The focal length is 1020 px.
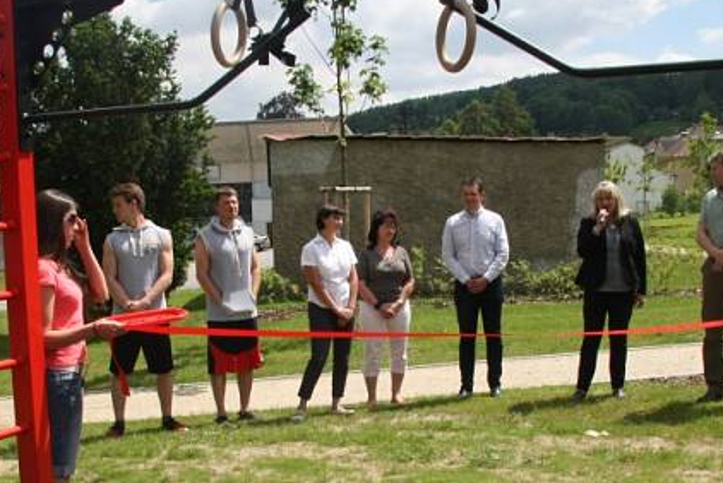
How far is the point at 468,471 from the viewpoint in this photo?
6.09 metres

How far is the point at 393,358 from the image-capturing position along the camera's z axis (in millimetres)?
8331

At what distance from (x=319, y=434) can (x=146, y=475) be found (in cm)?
147

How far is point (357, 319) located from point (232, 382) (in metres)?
2.15

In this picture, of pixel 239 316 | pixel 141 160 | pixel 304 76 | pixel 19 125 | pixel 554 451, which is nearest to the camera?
pixel 19 125

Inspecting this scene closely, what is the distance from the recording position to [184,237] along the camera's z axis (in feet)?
60.0

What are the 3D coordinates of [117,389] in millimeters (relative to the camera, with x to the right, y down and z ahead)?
(-2010, 1221, 8337)

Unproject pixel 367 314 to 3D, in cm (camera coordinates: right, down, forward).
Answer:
(5, 59, 828)

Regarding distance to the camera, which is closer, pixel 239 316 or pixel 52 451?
pixel 52 451

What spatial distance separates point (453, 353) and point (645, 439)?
464 cm

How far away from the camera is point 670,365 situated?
9642 mm

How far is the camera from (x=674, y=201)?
176 ft

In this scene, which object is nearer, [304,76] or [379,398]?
[379,398]

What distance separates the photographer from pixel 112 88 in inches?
709

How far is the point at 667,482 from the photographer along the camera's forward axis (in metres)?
5.71

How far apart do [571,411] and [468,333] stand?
1.22 meters

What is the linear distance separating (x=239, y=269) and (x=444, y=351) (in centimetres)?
429

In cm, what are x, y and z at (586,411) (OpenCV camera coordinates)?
(169, 128, 762)

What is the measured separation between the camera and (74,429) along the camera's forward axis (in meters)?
4.23

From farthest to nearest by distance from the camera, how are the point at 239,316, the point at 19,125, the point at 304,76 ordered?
1. the point at 304,76
2. the point at 239,316
3. the point at 19,125

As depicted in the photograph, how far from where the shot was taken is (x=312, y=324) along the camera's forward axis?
818 centimetres

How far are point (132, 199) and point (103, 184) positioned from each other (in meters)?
10.8

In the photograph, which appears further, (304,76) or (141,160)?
(141,160)
